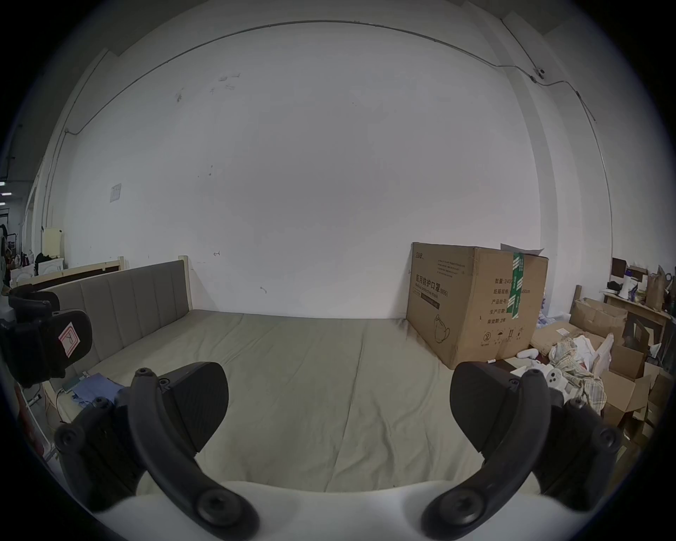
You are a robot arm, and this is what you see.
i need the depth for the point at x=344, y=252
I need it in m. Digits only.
1.188
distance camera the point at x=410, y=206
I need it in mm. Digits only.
1154
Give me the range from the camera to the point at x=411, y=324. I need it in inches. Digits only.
44.6
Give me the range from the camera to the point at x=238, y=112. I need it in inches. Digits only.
39.7
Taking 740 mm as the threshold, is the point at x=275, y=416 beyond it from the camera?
no
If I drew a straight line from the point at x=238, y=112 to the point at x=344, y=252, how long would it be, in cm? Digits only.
126.9
